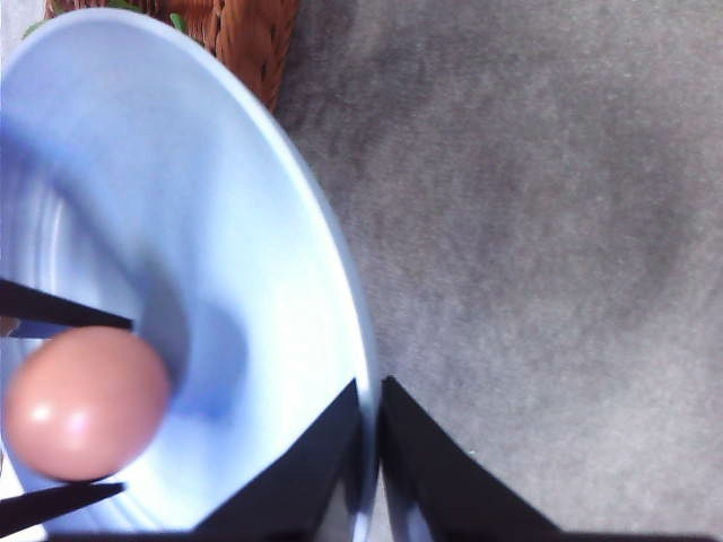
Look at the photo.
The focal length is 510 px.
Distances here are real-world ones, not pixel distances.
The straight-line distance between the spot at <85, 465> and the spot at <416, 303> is 0.138 m.
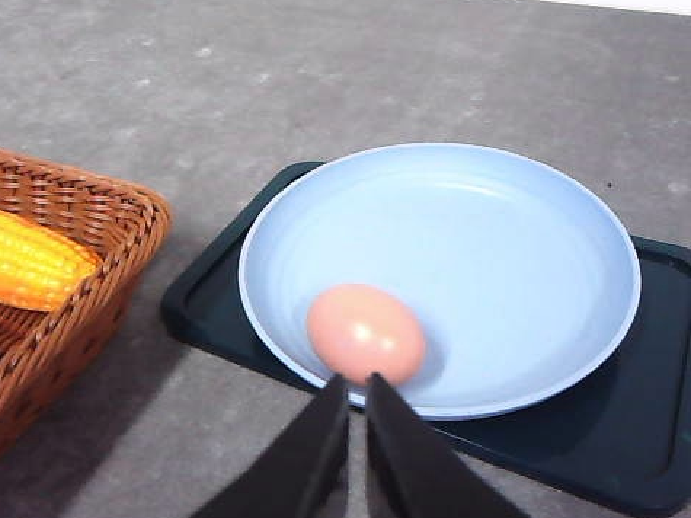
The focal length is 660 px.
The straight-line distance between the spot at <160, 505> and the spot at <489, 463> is 0.139 m.
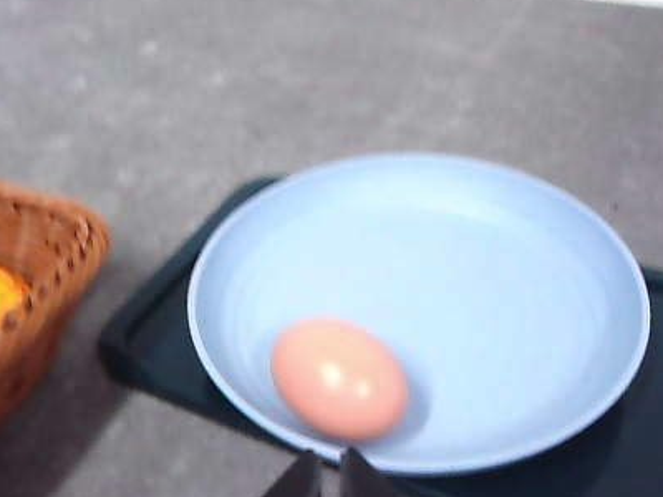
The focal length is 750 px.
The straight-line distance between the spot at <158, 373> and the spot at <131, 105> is 0.265 m.
